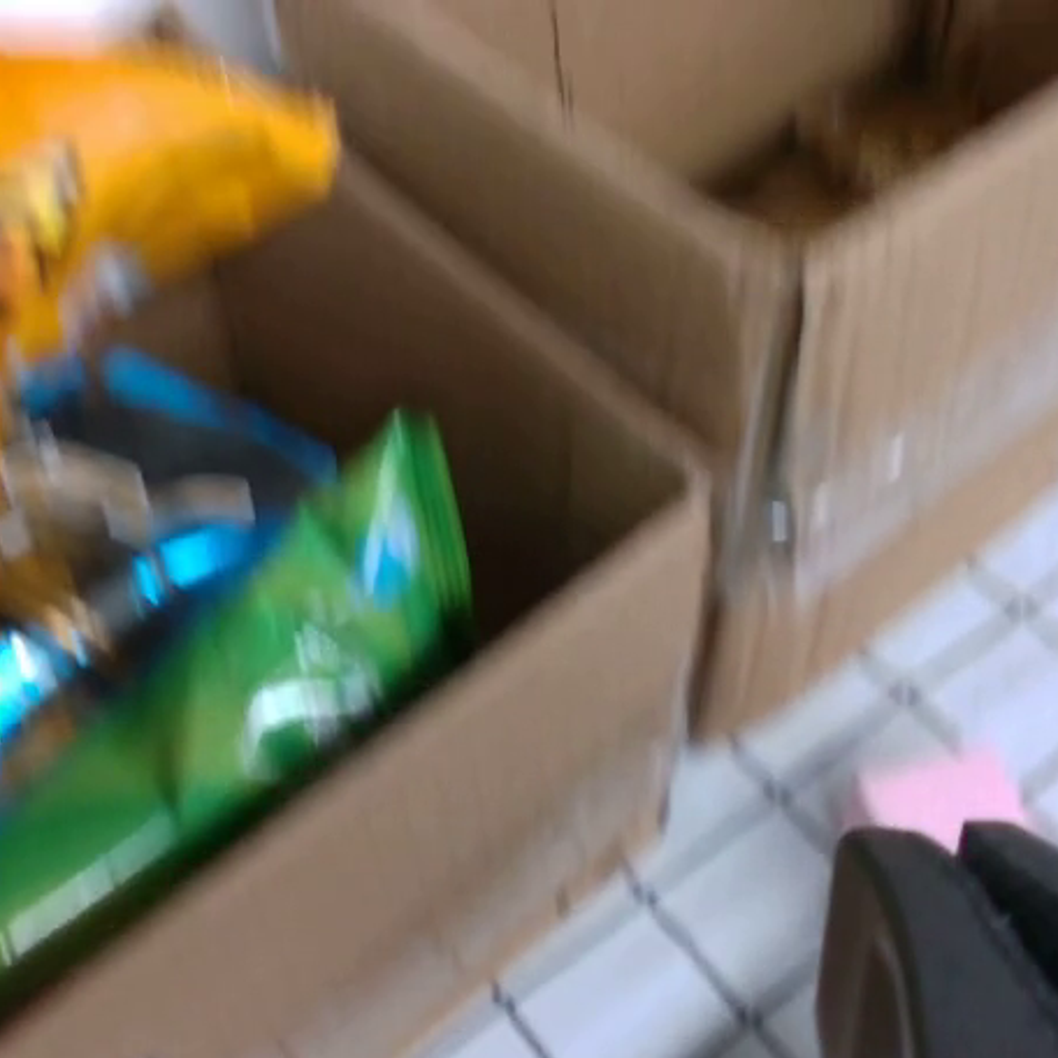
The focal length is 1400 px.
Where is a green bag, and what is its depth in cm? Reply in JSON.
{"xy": [353, 616], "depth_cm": 27.8}
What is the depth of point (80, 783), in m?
0.264
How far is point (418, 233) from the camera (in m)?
0.323
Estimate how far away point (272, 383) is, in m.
0.436
